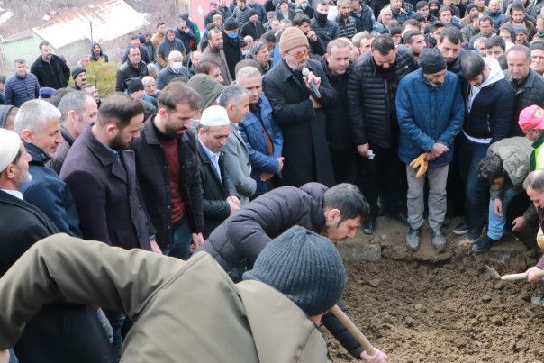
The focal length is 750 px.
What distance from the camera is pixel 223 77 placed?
10610mm

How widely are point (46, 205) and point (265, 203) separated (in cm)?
126

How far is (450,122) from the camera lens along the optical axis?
668cm

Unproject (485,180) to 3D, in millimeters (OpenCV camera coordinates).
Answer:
(1916, -8, 6600)

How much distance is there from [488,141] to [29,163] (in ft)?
13.4

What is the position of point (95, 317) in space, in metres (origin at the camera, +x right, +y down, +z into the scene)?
(-0.88, 0.68, 3.85)

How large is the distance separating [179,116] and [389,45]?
90.1 inches

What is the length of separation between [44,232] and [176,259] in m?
1.61

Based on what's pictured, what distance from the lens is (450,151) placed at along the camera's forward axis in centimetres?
684

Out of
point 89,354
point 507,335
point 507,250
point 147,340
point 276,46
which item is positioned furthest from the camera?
point 276,46

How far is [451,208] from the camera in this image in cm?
744

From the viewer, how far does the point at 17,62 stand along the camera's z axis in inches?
450

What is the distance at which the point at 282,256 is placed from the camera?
109 inches

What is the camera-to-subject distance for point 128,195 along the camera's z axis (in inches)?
195

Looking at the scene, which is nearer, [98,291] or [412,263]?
[98,291]

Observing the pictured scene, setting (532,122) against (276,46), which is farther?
(276,46)

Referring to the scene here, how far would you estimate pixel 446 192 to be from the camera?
7.24m

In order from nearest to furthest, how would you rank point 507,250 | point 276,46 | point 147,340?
point 147,340
point 507,250
point 276,46

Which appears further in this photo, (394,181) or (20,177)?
(394,181)

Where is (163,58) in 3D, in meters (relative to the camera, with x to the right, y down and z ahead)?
(-1.86, -2.13, 13.16)

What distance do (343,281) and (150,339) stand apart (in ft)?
2.67

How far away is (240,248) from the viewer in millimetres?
4160

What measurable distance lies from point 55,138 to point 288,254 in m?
2.42
